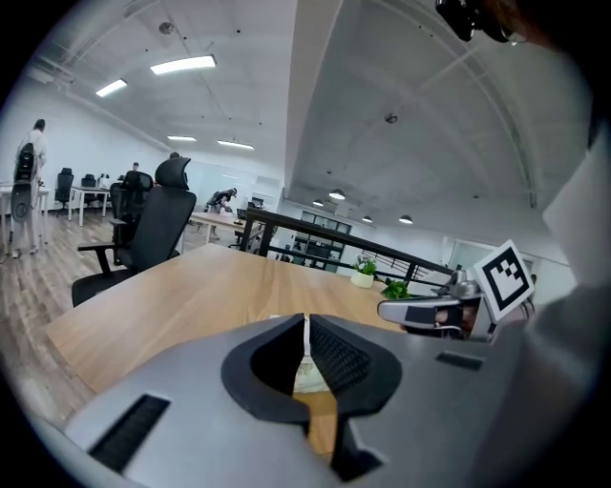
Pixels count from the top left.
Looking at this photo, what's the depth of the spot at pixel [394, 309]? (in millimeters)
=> Roughly 155 millimeters.
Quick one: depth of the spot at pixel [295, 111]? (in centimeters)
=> It's about 124.7 centimeters away.
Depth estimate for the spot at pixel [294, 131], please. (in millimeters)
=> Close to 1626 millimeters.
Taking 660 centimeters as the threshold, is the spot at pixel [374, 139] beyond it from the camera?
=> no
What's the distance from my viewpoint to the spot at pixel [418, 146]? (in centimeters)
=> About 253.0 centimeters.
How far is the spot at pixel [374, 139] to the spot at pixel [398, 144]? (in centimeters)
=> Looks like 60.7 centimeters.
